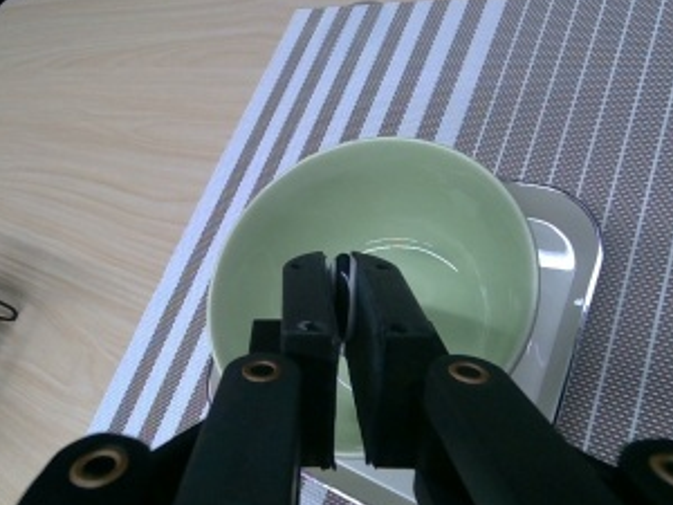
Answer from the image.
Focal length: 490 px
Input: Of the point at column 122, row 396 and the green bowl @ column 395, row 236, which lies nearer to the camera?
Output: the green bowl @ column 395, row 236
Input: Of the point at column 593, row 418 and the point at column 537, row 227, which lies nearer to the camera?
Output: the point at column 593, row 418
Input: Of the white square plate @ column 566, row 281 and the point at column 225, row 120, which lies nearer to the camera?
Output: the white square plate @ column 566, row 281
